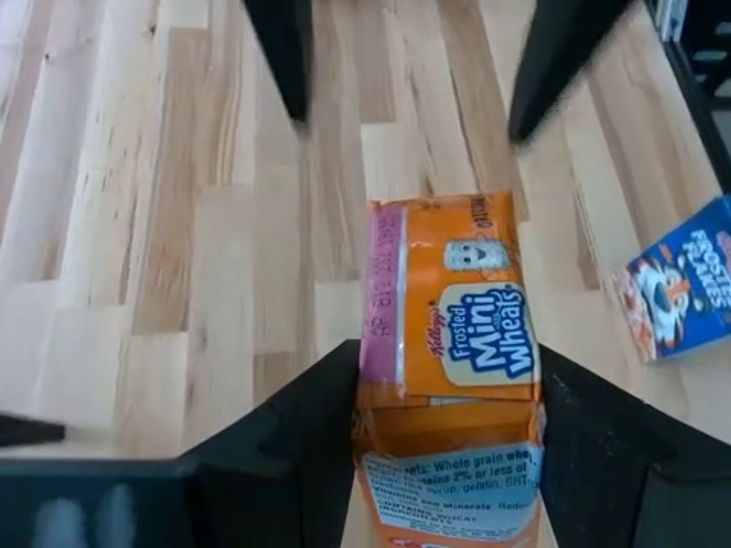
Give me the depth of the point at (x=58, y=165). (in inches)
Roughly 16 in.
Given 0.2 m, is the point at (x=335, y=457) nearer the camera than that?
Yes.
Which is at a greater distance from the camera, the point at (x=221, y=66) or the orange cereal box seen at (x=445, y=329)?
The point at (x=221, y=66).
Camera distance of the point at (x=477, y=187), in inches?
Roughly 16 in.
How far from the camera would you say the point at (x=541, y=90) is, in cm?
Roughly 12 cm.
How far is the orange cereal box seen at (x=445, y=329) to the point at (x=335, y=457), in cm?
Roughly 3 cm.
